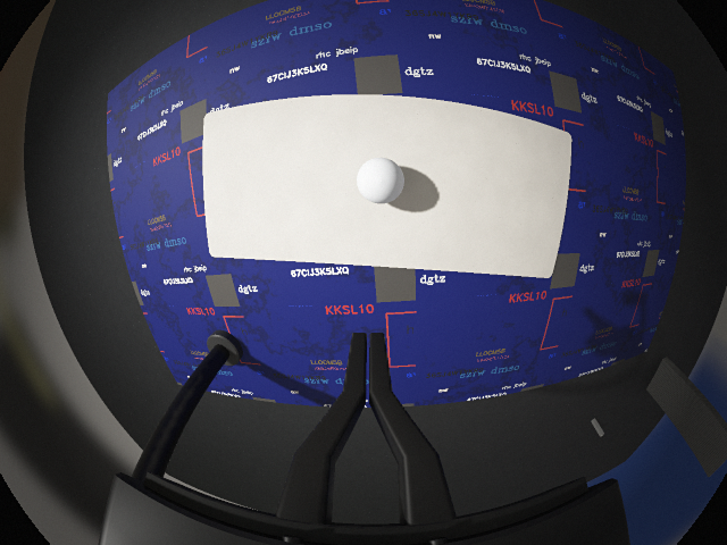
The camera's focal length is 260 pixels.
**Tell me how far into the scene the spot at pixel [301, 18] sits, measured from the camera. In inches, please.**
Approx. 11.1 in.

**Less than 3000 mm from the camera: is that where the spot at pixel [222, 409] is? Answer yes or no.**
Yes.

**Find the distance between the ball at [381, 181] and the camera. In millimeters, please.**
Approx. 317 mm.

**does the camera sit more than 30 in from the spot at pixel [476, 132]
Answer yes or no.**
No.

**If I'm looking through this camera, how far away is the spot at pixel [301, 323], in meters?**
Approx. 0.486 m.

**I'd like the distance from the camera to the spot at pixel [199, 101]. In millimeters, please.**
Approx. 342 mm.

